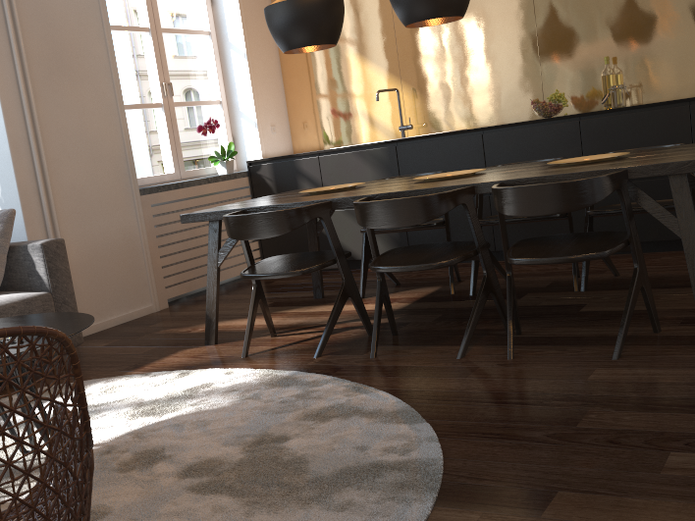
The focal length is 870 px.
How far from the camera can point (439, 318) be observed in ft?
14.1

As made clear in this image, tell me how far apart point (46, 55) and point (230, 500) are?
11.8 feet

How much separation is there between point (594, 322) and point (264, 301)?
1.57m

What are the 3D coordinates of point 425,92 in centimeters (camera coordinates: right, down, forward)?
(58, -126, 657)

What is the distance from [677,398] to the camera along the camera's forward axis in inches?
106

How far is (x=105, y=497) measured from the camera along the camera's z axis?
8.08 feet

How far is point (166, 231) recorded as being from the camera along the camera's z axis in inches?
230

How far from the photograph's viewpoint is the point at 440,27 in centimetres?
643

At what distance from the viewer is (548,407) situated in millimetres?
2762

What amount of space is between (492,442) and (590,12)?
4192 millimetres

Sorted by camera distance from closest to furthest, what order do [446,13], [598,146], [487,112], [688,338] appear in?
[688,338] < [446,13] < [598,146] < [487,112]

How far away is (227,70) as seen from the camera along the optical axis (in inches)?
269

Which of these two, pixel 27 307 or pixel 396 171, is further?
pixel 396 171

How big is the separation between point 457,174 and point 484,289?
0.91 metres

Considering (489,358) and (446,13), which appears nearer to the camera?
(489,358)

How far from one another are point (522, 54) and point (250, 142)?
2.17 m

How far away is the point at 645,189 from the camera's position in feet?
17.2

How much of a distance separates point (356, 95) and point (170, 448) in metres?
4.52

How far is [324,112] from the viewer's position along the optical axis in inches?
277

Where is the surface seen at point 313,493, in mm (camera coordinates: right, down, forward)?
(-91, 624, 2310)

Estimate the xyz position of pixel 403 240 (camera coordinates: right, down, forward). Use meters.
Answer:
(0.39, -0.14, 6.10)

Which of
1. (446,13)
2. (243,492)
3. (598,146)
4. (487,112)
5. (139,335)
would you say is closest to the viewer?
(243,492)

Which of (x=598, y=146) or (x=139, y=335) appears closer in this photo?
(x=139, y=335)
